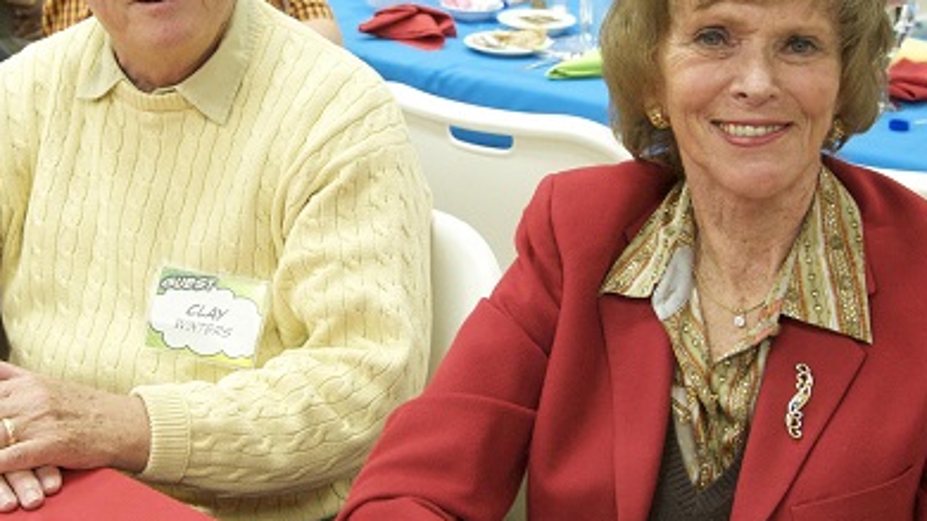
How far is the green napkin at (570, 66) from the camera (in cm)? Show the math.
Edges: (545, 73), (602, 69)
Actual size ~ 14.2 cm
Size in pixels = sqrt((602 - 545)**2 + (73 - 69)**2) = 57 px
Focal length ~ 1510 px
Depth = focal length * actual size / size in pixels = 1510 * 14.2 / 57 = 376.2 cm
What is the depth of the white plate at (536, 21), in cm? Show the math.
Edges: (499, 13), (576, 25)
Actual size ~ 22.1 cm
Size in pixels = sqrt((576 - 499)**2 + (25 - 13)**2) = 78 px
Depth = focal length * actual size / size in pixels = 1510 * 22.1 / 78 = 427.8 cm
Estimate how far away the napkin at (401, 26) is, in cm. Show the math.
Edges: (372, 15), (456, 34)
Actual size ~ 23.7 cm
Size in pixels = sqrt((456 - 372)**2 + (34 - 15)**2) = 86 px
Depth = focal length * actual size / size in pixels = 1510 * 23.7 / 86 = 416.1 cm
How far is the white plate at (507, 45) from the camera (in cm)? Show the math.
Edges: (462, 42), (551, 44)
Actual size ~ 23.7 cm
Size in pixels = sqrt((551 - 462)**2 + (44 - 42)**2) = 89 px
Depth = focal length * actual size / size in pixels = 1510 * 23.7 / 89 = 402.1 cm
